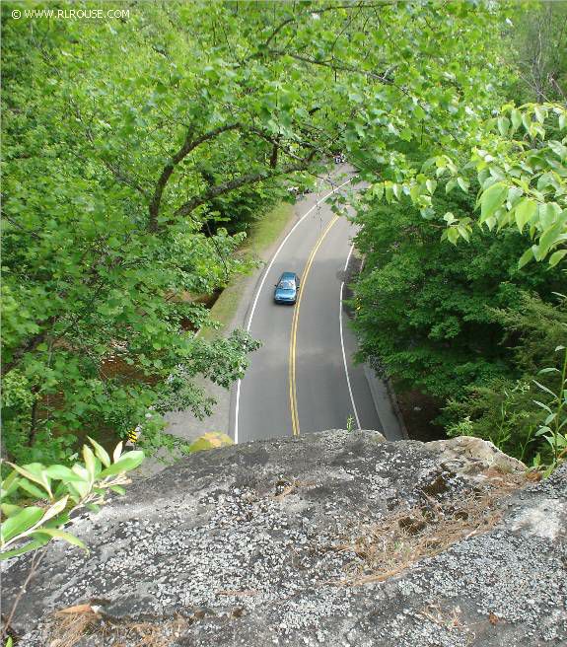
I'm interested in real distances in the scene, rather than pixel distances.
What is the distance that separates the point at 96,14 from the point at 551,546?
27.6 ft

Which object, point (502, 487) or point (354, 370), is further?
point (354, 370)

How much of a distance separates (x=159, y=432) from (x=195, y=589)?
3.93 m

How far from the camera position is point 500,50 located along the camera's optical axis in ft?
46.3

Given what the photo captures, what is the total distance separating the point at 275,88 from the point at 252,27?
172 cm

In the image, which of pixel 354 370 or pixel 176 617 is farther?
pixel 354 370

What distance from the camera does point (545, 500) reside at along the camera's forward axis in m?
4.32

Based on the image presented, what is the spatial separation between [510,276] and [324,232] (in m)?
19.4

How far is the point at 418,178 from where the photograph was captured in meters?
4.74

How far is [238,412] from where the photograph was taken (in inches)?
740

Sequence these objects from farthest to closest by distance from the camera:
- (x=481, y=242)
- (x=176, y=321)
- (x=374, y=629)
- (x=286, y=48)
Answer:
1. (x=481, y=242)
2. (x=176, y=321)
3. (x=286, y=48)
4. (x=374, y=629)

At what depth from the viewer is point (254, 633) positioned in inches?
137

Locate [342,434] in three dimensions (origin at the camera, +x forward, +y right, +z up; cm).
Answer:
(577, 65, -122)

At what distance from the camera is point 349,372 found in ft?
70.0

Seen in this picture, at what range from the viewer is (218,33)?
20.9 ft

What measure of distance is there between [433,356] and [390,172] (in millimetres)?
10170

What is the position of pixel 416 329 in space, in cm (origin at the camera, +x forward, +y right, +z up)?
(1614, 410, -20)

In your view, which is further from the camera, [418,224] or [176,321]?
[418,224]

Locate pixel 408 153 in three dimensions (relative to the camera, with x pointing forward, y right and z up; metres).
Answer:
(14.65, 3.50, 4.75)

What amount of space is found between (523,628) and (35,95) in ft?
31.7

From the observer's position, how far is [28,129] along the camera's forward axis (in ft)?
28.2

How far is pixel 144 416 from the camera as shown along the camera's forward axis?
7.20 meters

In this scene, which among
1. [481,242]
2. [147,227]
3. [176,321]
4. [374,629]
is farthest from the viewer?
[481,242]
